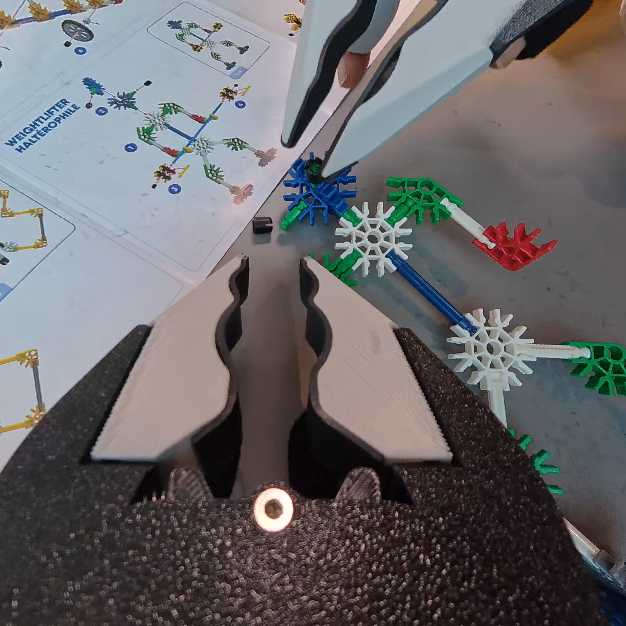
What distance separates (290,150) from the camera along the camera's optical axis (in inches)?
7.92

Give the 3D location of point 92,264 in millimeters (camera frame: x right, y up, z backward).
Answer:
(-108, 24, -154)

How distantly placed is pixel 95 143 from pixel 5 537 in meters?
0.197

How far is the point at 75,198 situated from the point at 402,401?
0.608 feet

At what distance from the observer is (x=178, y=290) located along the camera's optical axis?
16.0 centimetres

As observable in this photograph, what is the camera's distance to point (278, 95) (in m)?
0.214

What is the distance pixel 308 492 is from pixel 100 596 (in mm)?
111

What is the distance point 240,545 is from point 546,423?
0.580 feet

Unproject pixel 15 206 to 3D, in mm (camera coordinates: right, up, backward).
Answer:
(-151, 54, -153)

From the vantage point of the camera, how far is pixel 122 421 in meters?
0.067

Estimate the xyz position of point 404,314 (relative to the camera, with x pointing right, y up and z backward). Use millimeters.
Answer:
(46, 0, -181)

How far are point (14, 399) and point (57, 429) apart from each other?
98mm

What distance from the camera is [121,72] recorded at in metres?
0.193

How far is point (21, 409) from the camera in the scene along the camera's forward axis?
5.09 inches

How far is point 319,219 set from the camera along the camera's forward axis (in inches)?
7.41

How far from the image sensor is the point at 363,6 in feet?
0.364

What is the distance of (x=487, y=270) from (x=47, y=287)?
0.229 m

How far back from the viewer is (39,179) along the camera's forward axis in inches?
6.33
